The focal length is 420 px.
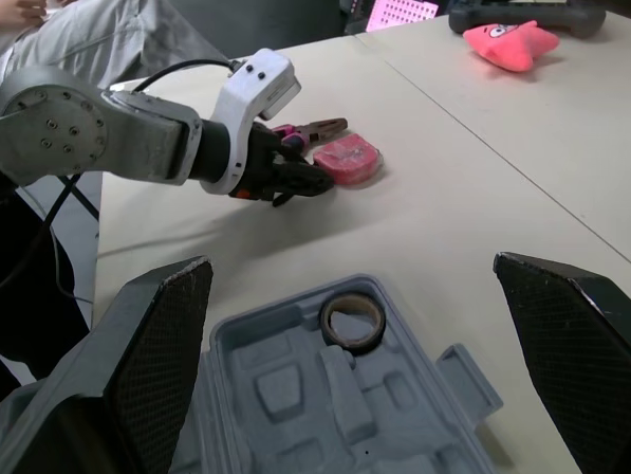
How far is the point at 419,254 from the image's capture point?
12.89 inches

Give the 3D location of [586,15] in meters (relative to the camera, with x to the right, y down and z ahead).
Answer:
(0.365, -0.298, 0.547)

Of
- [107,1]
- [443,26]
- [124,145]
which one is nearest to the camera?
[124,145]

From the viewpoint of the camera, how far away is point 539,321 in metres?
0.083

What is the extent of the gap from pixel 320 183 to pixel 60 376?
1.066 feet

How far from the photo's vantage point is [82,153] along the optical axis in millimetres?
263

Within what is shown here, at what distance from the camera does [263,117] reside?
335mm

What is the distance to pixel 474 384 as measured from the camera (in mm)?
222

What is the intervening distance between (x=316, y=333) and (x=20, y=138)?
21.6cm

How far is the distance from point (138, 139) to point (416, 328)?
8.95 inches

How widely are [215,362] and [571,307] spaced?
0.228 meters

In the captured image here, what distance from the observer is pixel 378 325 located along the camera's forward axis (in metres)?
0.270

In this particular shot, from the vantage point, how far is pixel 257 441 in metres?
0.230

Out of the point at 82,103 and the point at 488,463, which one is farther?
the point at 82,103

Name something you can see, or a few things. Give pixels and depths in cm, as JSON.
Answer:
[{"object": "tape roll", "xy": [351, 317], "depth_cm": 28.1}]

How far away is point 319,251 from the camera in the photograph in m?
0.341

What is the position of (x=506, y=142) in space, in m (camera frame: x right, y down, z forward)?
(0.202, -0.100, 0.432)

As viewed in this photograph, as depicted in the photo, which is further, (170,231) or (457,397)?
(170,231)
